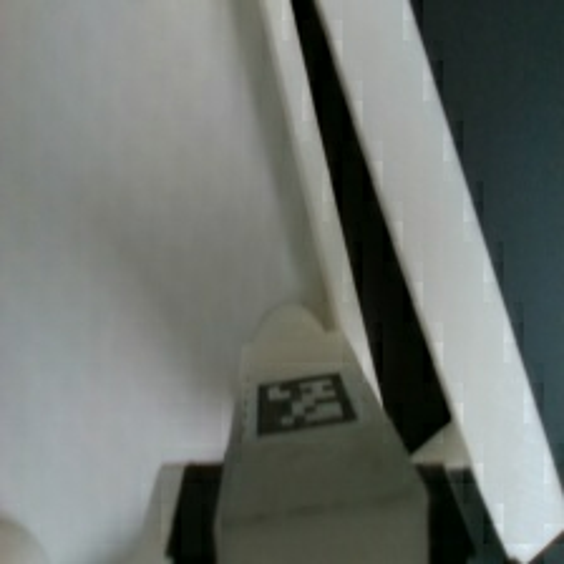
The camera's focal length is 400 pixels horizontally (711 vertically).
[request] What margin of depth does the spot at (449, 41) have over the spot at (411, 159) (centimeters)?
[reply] Approximately 2.1 centimeters.
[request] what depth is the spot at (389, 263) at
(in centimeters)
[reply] Approximately 12.0 centimeters.
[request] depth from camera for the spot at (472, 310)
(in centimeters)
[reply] Approximately 11.3 centimeters.
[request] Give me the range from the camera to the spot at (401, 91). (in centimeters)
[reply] Approximately 10.8 centimeters.
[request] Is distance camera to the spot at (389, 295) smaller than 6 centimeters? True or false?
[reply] False.
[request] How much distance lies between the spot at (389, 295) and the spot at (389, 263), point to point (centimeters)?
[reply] Approximately 0.6 centimeters.
